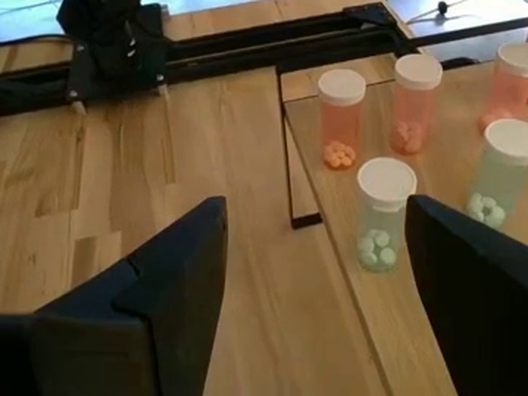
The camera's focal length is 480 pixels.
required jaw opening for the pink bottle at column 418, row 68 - 22mm
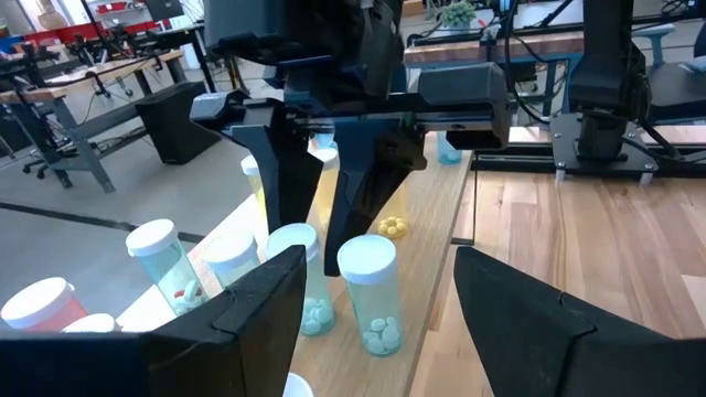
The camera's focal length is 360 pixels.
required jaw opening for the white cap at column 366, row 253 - 25mm
